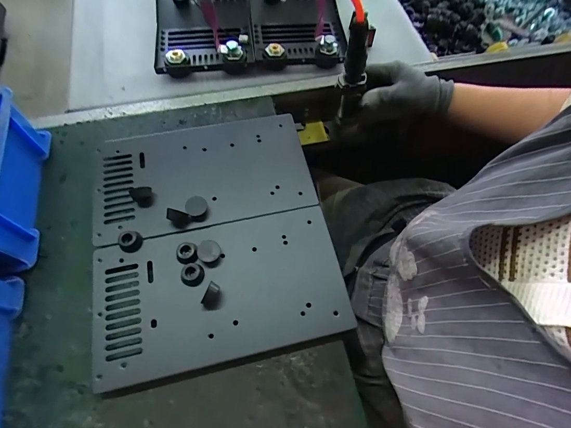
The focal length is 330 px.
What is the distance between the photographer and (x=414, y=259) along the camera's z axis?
306 millimetres

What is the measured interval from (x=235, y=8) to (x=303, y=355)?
21.53 inches

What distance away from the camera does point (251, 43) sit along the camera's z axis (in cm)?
51.5

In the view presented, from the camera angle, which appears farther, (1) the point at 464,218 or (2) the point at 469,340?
(1) the point at 464,218

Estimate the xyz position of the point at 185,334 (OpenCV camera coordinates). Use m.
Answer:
(-0.104, 0.125, 0.337)

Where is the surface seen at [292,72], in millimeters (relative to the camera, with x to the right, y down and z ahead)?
(11, -228, 524)

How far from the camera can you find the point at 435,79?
46.8 cm

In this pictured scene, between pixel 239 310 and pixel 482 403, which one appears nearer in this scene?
pixel 482 403

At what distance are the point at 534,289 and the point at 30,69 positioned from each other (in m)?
0.676

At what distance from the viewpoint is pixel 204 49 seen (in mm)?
525

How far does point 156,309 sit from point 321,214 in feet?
0.701

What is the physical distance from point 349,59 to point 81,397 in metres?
0.478

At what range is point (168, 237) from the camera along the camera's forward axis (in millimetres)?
378

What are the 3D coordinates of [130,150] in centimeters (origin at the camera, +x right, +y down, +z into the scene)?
(-20.3, -8.3, 42.8)

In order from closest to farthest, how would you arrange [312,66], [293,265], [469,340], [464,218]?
1. [469,340]
2. [464,218]
3. [293,265]
4. [312,66]

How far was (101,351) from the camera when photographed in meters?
0.325

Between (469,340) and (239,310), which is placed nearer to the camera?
(469,340)

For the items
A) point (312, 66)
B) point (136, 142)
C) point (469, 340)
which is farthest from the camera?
point (312, 66)

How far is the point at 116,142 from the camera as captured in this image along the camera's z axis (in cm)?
43.5

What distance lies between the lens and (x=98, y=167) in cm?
41.6

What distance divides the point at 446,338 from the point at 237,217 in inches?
9.74

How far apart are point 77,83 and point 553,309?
61.2cm

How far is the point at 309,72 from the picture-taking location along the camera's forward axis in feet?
1.718
